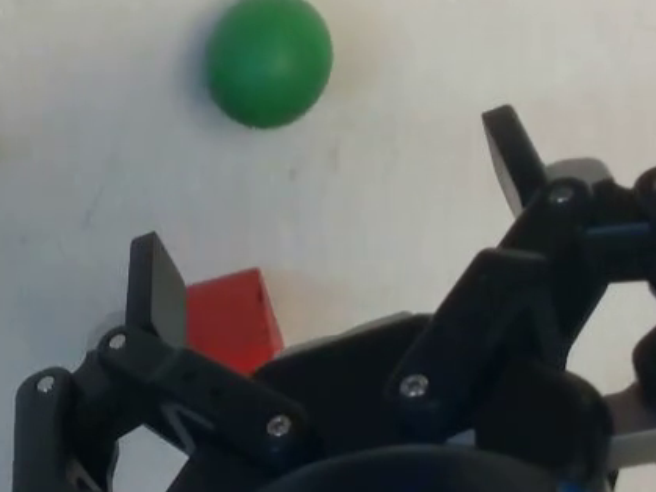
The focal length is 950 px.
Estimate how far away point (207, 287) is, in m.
0.398
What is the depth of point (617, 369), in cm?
44.8
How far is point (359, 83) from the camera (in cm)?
35.0
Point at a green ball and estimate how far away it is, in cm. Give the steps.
Position in the image: (270, 55)
Opposite edges: (215, 32), (324, 87)
Apparent size = sqrt((324 - 215)**2 + (87 - 32)**2) = 122 px
True size ~ 4.0 cm
Distance = focal length * true size / apparent size = 950 * 4.0 / 122 = 31.1 cm
